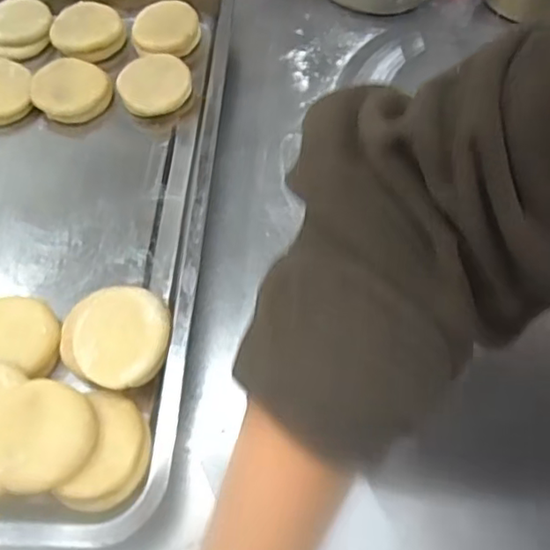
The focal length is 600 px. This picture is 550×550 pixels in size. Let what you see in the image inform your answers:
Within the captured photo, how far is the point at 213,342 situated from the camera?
1.490ft

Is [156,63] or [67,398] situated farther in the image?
[156,63]

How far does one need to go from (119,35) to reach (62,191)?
0.166 metres

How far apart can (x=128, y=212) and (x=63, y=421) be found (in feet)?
0.576

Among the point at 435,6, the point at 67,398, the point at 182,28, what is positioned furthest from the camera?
the point at 435,6

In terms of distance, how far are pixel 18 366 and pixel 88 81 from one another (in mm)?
262

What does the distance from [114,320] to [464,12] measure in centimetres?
49.4

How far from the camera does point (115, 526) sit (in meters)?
0.361

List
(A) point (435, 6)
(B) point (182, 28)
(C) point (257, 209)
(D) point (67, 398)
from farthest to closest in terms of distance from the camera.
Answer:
1. (A) point (435, 6)
2. (B) point (182, 28)
3. (C) point (257, 209)
4. (D) point (67, 398)

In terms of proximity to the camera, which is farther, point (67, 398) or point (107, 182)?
point (107, 182)

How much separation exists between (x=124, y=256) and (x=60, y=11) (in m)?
0.295

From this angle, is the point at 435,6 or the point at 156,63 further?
the point at 435,6

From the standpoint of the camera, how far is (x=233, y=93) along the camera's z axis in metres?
0.569

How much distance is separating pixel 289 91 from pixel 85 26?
20.4 centimetres

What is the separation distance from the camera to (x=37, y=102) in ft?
1.714

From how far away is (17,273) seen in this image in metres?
0.479

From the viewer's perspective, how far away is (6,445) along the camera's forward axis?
381 mm

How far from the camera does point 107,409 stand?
40.3 centimetres

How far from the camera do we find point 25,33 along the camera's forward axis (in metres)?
0.557

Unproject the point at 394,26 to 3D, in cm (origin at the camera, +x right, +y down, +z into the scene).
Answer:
(12.6, -26.2, 59.8)

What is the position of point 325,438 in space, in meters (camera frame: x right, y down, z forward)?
(0.020, 0.059, 0.233)

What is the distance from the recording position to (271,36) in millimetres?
599

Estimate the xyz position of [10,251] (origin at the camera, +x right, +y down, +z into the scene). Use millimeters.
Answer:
(-204, -21, 487)
